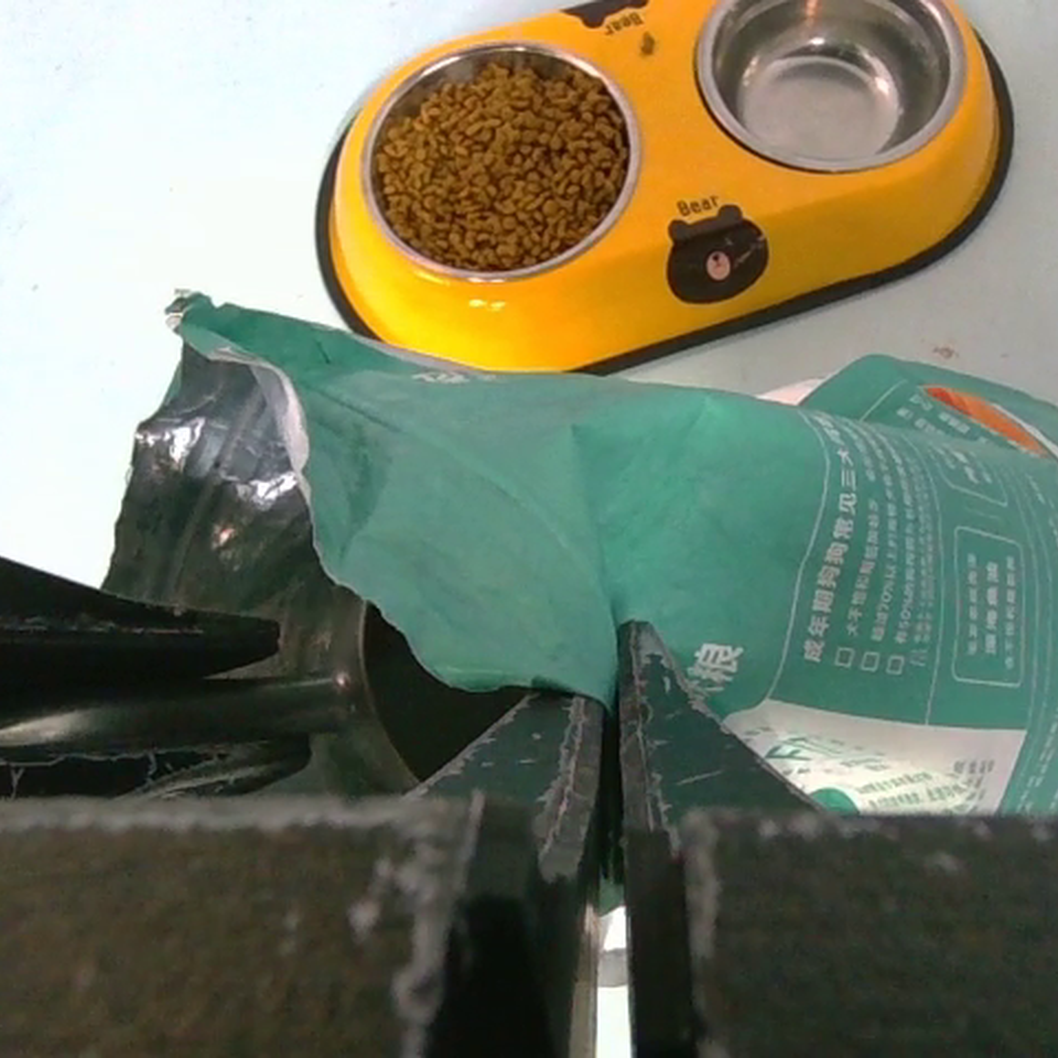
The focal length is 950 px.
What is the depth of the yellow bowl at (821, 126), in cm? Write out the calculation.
Real span ≈ 36.1 cm
Edge pixels: (323, 265), (997, 72)
Span in the image = sqrt((997 - 323)^2 + (265 - 72)^2) = 701 px
Distance from the camera = focal length * real span / span in the image = 950 * 36.1 / 701 = 48.9 cm
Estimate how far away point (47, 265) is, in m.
0.518
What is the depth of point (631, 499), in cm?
15.8
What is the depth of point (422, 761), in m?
0.180
